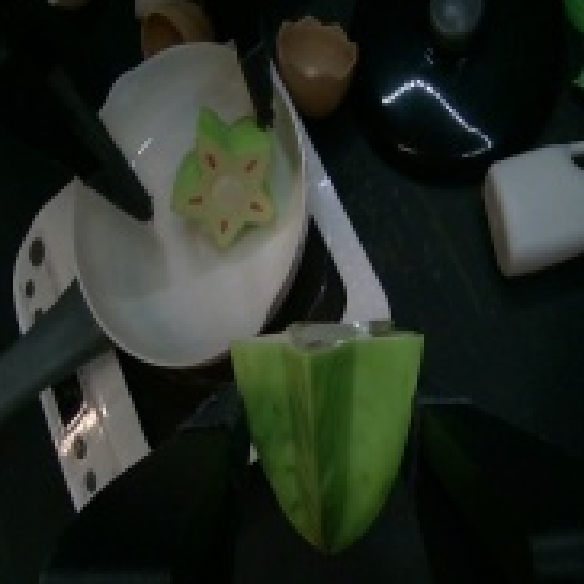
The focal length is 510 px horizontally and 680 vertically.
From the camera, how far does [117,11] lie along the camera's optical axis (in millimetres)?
321

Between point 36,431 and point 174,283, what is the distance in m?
0.12

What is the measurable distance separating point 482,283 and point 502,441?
0.16 m

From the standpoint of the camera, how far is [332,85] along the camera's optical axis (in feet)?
0.84

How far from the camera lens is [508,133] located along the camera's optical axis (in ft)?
0.82

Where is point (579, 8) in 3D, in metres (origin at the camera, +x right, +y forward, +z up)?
(0.146, 0.261, 0.108)

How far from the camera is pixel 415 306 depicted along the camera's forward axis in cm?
25.3

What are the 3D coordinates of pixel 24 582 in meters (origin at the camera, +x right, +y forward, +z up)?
(-0.149, 0.271, -0.121)

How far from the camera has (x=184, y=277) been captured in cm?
24.3

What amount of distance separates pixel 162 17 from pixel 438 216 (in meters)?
0.16

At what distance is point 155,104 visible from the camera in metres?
0.24

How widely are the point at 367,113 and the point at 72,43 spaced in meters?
0.19

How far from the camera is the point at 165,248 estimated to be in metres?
0.25

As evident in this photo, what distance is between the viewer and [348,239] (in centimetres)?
25.4

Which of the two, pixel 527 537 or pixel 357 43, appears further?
pixel 357 43

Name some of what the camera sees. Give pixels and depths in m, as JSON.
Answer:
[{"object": "white jug", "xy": [563, 203], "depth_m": 0.226}, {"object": "black lid", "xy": [447, 91], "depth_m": 0.257}]

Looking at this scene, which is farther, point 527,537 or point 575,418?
point 575,418
